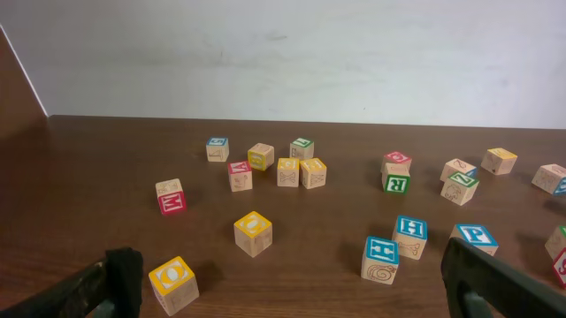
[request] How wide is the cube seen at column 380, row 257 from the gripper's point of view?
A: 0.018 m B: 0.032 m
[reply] B: 0.032 m
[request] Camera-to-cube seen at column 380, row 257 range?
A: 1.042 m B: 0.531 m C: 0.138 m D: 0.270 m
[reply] D: 0.270 m
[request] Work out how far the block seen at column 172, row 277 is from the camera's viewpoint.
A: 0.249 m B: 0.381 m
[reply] A: 0.249 m
